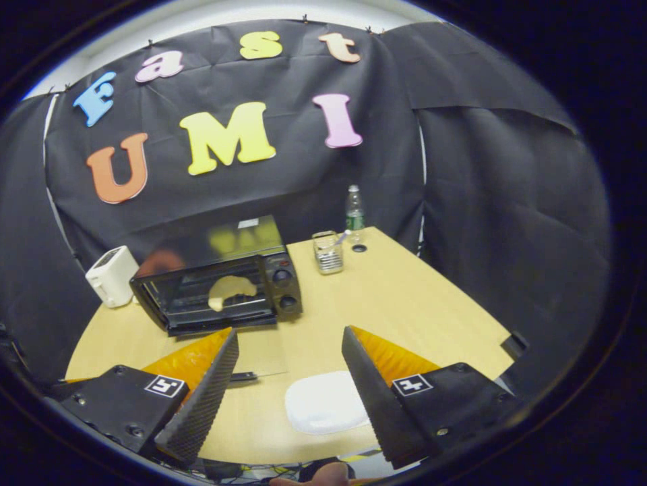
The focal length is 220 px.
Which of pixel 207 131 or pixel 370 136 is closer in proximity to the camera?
pixel 207 131

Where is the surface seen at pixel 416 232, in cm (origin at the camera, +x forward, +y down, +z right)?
(118.8, -7.0, 55.1)

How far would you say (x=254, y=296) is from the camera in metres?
0.458

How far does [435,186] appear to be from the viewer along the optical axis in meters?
0.993

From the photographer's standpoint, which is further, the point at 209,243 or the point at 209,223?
the point at 209,223

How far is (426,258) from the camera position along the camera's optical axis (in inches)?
46.87

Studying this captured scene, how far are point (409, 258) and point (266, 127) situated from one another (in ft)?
2.539

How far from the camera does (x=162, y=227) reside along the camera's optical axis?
2.433ft

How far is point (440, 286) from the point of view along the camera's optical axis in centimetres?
49.7

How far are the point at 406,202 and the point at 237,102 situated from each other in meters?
0.981

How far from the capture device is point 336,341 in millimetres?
395

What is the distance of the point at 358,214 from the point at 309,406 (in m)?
0.666

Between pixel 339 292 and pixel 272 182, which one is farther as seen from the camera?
pixel 272 182

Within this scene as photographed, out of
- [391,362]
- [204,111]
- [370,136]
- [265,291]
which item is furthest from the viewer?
[370,136]

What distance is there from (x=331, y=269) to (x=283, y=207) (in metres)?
0.424

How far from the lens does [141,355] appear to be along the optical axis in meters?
0.302

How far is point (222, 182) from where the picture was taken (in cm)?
77.6

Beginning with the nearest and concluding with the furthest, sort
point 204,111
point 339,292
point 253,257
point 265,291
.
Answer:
1. point 253,257
2. point 265,291
3. point 339,292
4. point 204,111

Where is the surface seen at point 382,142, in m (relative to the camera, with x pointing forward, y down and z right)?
(0.918, -0.541, 0.303)

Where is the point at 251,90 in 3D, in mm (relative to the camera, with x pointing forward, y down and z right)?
(662, -746, -268)

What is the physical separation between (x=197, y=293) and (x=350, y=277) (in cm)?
41.3

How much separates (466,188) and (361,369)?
3.361ft

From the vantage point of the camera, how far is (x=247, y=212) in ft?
2.799
